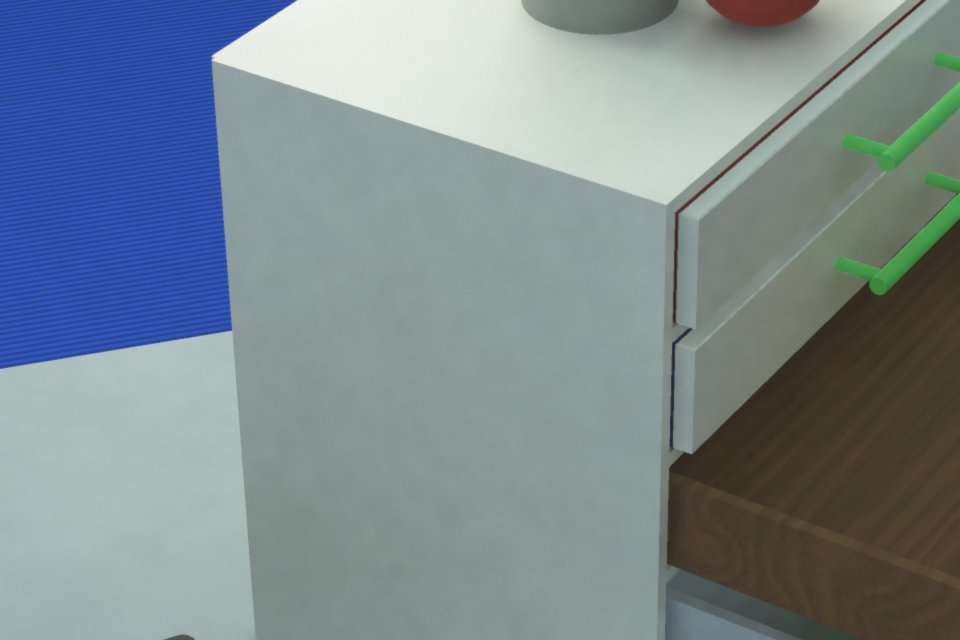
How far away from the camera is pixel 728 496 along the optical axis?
156.3cm

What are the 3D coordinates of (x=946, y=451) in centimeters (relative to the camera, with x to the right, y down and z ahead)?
(27.3, 7.7, 168.6)

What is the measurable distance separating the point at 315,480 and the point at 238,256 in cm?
14.9

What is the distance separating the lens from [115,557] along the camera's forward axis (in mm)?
1896

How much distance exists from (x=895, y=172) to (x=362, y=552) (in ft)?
1.272

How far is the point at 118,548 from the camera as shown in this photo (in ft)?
6.247

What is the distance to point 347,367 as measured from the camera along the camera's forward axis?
1.656 m

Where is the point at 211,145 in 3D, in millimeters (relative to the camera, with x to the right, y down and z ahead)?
(-355, -231, 3820)

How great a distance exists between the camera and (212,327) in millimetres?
3453

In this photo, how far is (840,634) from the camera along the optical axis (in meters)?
1.674

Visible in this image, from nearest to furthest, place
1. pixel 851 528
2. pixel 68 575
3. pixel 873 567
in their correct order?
pixel 873 567 < pixel 851 528 < pixel 68 575

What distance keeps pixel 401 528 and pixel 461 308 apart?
177mm

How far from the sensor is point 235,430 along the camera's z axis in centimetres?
201.4

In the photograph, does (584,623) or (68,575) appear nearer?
(584,623)

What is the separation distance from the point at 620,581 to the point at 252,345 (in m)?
0.263

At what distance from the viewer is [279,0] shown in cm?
416.9

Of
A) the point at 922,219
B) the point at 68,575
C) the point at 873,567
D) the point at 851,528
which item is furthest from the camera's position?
the point at 68,575

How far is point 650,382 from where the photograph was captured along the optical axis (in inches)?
60.10

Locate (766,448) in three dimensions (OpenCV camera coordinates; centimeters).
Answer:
(16.8, 7.5, 169.2)

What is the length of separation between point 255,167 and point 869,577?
1.347ft

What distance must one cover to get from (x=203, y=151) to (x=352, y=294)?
2211 millimetres

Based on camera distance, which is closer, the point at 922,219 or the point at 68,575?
the point at 922,219
